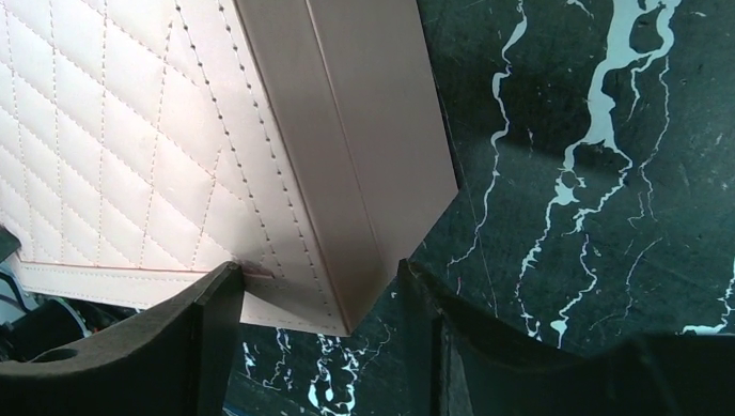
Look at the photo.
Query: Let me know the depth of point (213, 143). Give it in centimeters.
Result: 12.3 centimeters
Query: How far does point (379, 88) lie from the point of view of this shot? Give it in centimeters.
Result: 15.4 centimeters
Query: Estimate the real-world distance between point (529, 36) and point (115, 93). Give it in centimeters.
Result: 14.4 centimeters
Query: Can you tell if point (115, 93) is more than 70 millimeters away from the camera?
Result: yes
